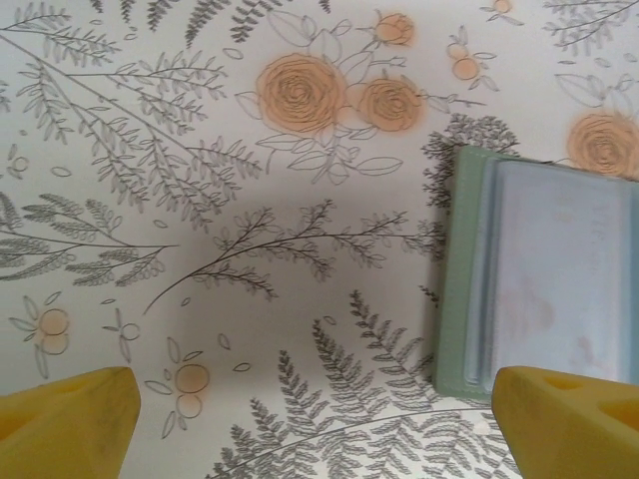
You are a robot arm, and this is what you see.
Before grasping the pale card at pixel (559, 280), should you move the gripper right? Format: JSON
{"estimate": true}
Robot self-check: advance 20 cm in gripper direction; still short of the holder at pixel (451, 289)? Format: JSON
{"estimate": false}
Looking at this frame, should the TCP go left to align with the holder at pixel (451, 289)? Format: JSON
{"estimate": false}
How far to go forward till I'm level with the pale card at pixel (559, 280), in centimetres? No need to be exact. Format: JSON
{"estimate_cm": 7}
